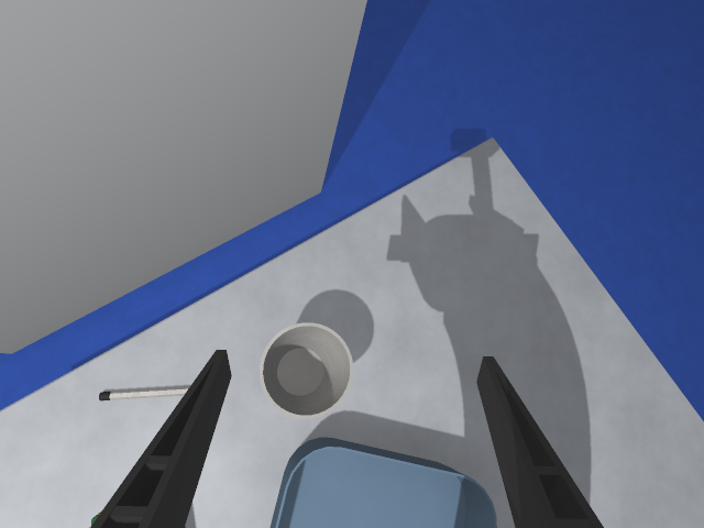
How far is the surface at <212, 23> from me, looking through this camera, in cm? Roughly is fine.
~55 centimetres
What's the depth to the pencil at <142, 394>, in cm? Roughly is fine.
~41 centimetres
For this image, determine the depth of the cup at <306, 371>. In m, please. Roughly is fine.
~0.45 metres
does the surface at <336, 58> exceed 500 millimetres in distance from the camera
yep
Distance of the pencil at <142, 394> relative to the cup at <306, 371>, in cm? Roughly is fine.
~16 centimetres
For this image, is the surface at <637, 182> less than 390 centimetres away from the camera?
yep
